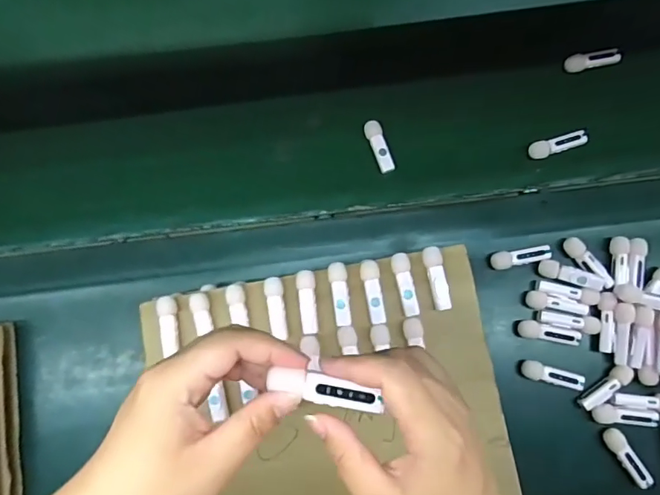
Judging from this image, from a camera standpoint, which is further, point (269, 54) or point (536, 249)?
point (269, 54)

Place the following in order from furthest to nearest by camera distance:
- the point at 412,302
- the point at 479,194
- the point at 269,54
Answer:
the point at 269,54 > the point at 479,194 > the point at 412,302

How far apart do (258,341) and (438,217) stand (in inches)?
14.61

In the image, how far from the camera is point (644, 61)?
589mm

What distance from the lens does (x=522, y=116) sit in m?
0.588

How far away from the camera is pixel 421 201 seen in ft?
1.911

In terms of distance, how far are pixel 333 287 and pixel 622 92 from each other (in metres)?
0.426

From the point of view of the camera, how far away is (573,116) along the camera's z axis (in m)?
0.591

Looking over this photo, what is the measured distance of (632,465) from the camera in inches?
20.11

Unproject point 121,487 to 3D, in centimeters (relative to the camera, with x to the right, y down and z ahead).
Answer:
(-9.7, 11.2, 22.7)

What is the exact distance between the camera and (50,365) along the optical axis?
56.2 centimetres

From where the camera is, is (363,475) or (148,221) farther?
(148,221)

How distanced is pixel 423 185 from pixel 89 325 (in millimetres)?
424

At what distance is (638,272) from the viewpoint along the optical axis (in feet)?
1.771

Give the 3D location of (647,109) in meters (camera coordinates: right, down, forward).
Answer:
(0.385, -0.167, 0.592)

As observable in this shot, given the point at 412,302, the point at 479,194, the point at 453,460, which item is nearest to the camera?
the point at 453,460

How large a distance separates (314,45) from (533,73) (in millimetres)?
278

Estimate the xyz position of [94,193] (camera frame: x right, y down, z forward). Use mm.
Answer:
(-281, -64, 584)

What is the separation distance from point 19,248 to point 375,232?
0.425 m

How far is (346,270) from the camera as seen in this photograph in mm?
510

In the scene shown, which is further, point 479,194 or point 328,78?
point 328,78

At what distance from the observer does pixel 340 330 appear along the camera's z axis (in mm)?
500

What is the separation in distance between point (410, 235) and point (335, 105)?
0.182 m
